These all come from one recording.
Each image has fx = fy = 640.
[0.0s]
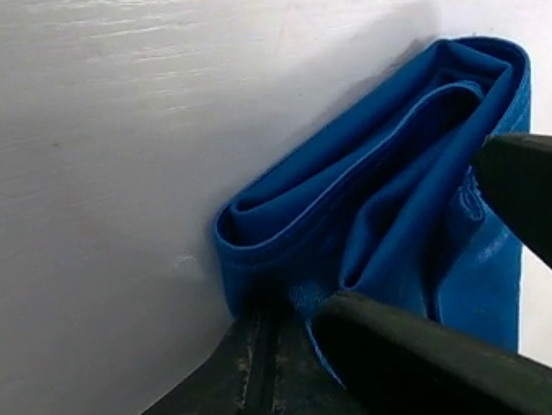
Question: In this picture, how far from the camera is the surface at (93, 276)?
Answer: The range from the camera to the surface at (93, 276) is 118 millimetres.

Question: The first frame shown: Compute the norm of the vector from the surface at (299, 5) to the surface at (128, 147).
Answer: distance from the surface at (299, 5) to the surface at (128, 147) is roughly 46 millimetres

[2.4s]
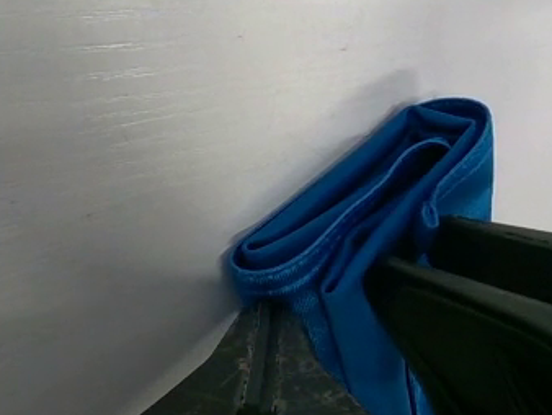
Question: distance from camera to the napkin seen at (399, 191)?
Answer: The z-distance from the camera to the napkin seen at (399, 191) is 165 millimetres.

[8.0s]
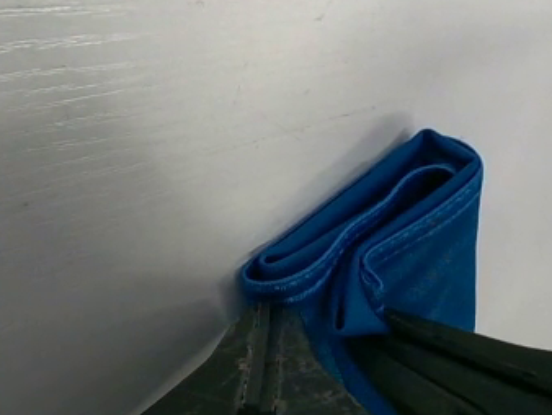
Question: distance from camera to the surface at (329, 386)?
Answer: The surface at (329, 386) sits 94 millimetres from the camera.

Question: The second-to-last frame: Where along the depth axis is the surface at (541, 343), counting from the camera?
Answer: The surface at (541, 343) lies at roughly 112 millimetres from the camera.

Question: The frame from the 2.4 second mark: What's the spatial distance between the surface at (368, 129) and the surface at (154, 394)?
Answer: Measured point to point, the surface at (368, 129) and the surface at (154, 394) are 91 millimetres apart.

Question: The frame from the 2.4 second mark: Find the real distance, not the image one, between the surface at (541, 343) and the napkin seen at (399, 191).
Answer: The distance of the surface at (541, 343) from the napkin seen at (399, 191) is about 63 millimetres.

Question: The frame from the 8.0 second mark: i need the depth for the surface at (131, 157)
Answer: Along the camera's viewing axis, the surface at (131, 157) is 120 millimetres out.

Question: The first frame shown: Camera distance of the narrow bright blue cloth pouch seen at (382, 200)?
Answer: Along the camera's viewing axis, the narrow bright blue cloth pouch seen at (382, 200) is 139 millimetres out.

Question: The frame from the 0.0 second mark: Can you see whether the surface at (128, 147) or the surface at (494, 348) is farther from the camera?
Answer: Checking the surface at (128, 147) against the surface at (494, 348), the farther from the camera turns out to be the surface at (128, 147).

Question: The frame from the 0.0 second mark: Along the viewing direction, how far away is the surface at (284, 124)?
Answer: The scene depth at the surface at (284, 124) is 138 millimetres.

